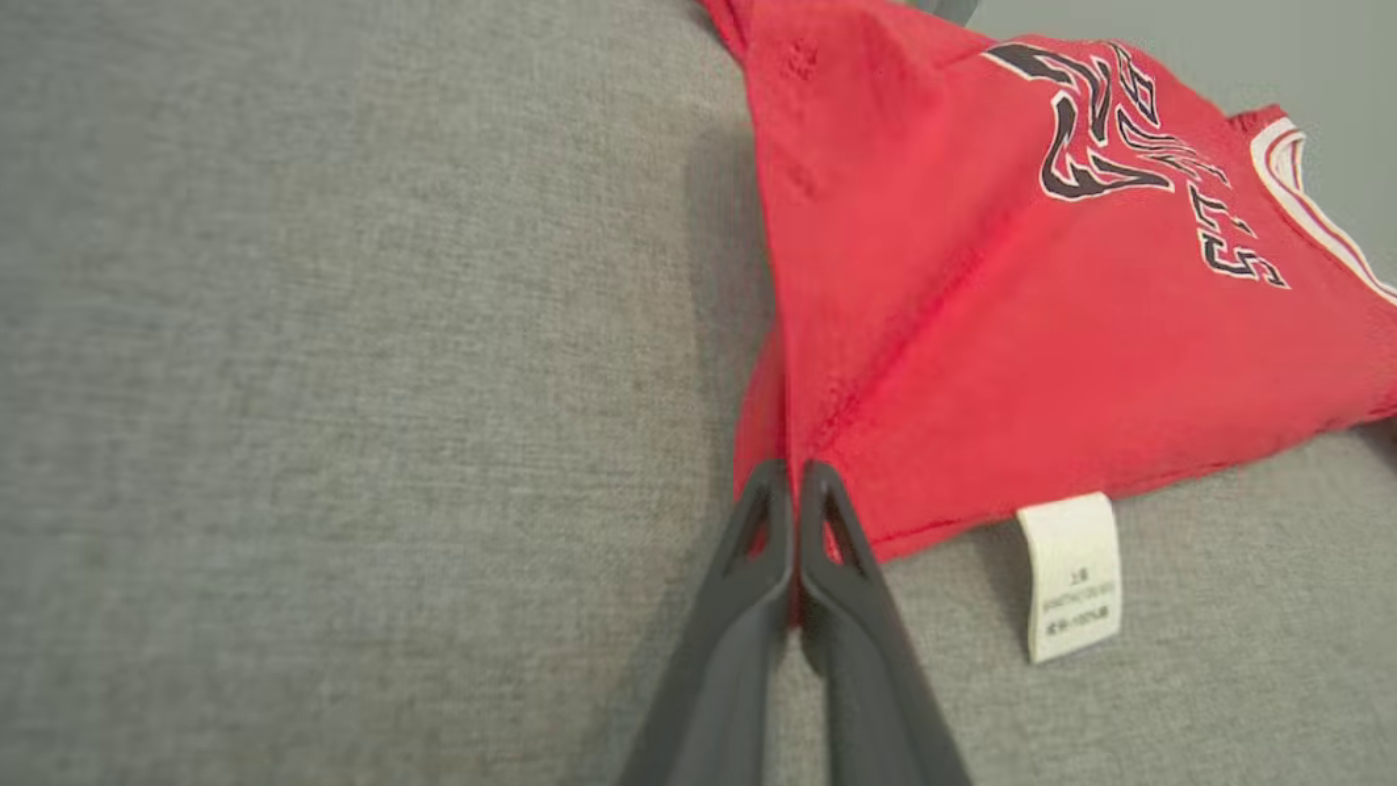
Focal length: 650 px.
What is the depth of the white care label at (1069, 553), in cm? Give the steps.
Physical size ≈ 3.1 cm
Edge pixels: (1065, 499), (1077, 650)
Size in the image = √((1077 - 1065)² + (650 - 499)²) = 151 px
Distance = focal length · physical size / size in the image = 650 · 3.1 / 151 = 13.3 cm
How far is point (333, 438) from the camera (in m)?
0.095
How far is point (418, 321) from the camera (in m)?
0.109
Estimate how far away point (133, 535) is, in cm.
8.0
